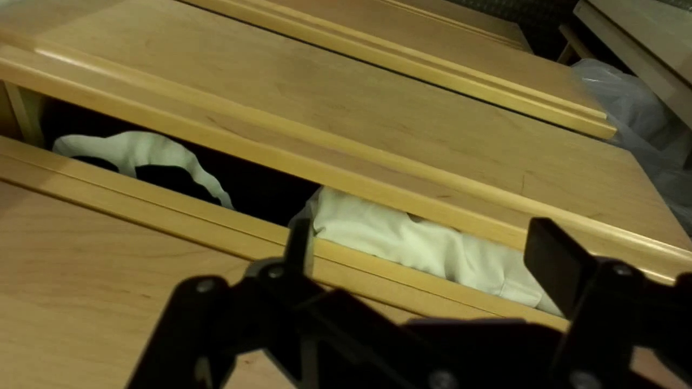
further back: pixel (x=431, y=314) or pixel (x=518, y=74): Pixel (x=518, y=74).
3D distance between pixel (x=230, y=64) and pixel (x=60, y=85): 13.1cm.
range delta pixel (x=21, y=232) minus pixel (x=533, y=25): -84.9cm.
